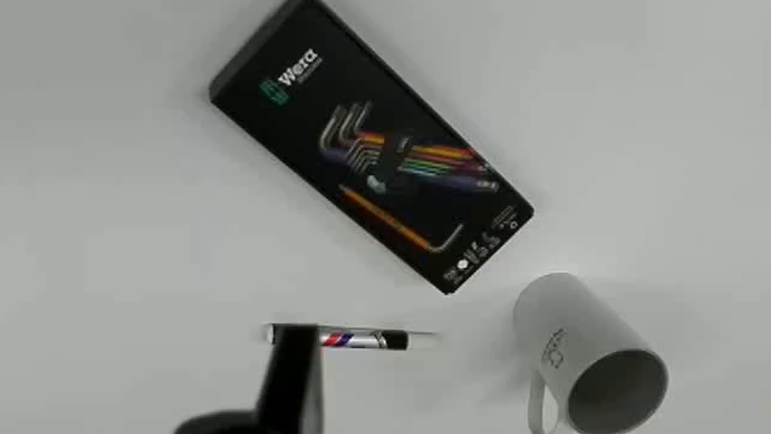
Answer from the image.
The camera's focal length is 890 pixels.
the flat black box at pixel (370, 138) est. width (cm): 9.6
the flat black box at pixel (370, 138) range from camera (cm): 61.7
